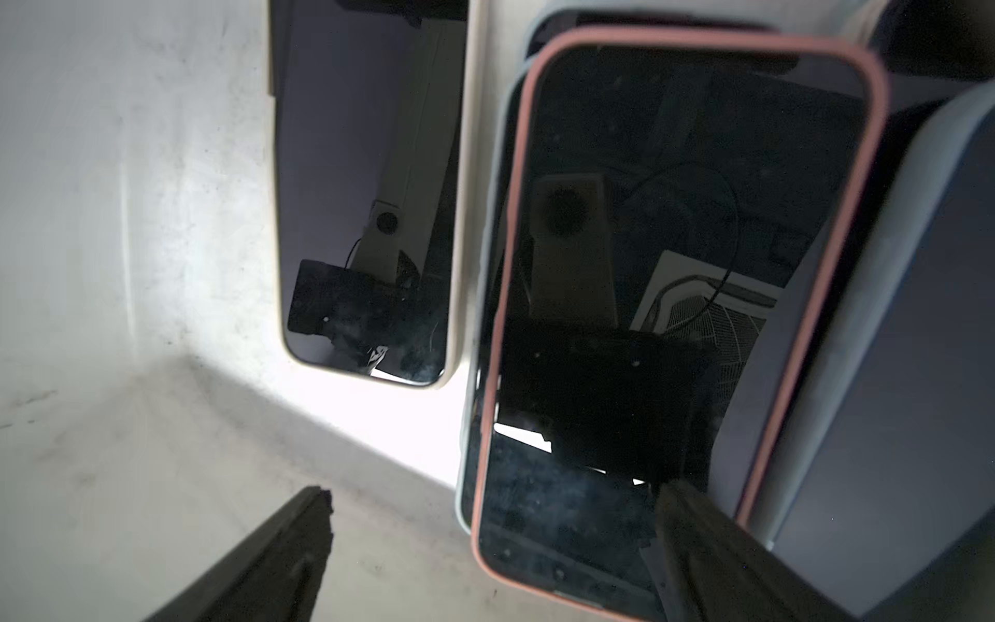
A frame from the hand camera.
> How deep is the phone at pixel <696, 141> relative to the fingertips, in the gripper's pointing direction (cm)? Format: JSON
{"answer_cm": 3.4}
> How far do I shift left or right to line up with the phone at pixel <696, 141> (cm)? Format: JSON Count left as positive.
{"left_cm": -5.1}
